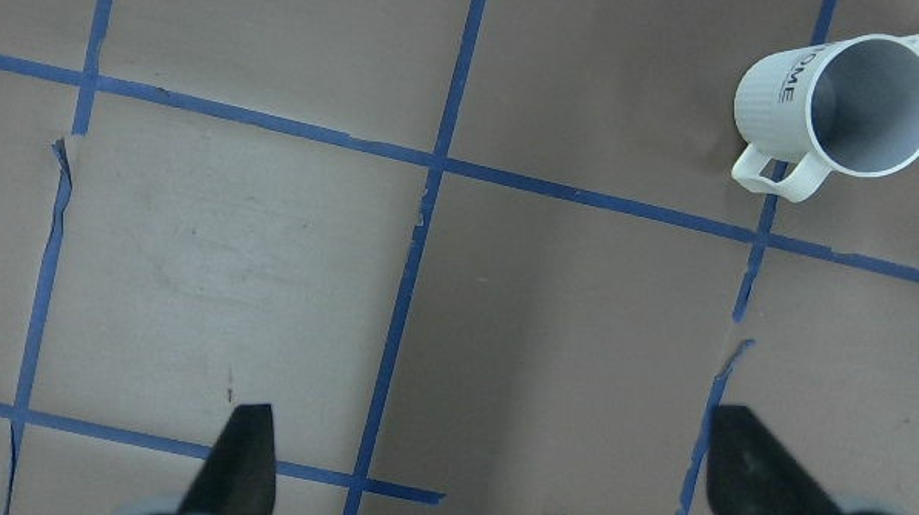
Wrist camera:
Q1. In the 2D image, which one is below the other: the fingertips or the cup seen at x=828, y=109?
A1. The fingertips appear below the cup seen at x=828, y=109 in the 2D image.

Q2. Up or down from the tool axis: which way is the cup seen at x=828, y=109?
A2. For pointing at the cup seen at x=828, y=109, the required vertical shift in the gripper frame is up.

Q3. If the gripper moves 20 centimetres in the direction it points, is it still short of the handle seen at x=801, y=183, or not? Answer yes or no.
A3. Yes

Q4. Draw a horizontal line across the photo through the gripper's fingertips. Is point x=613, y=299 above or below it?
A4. In the photo, point x=613, y=299 is above the gripper's fingertips.

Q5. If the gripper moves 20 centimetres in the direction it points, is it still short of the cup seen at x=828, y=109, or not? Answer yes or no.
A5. Yes

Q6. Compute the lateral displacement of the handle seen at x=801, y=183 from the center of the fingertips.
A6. The lateral shift required before the jaws line up with the handle seen at x=801, y=183 is 20.9 centimetres right.

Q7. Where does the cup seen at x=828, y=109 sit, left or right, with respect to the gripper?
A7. To reach the cup seen at x=828, y=109, the hand has to go right.

